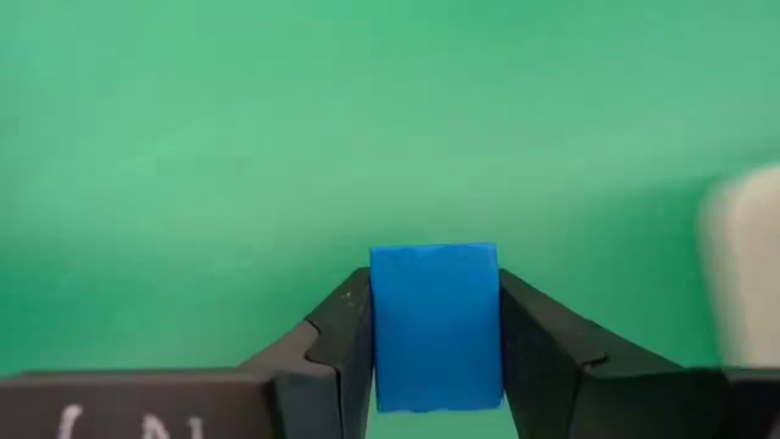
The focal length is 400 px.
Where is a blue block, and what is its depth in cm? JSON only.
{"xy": [434, 281], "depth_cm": 9.3}
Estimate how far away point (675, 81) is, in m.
0.17
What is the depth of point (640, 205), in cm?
16.1
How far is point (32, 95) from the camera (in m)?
0.14
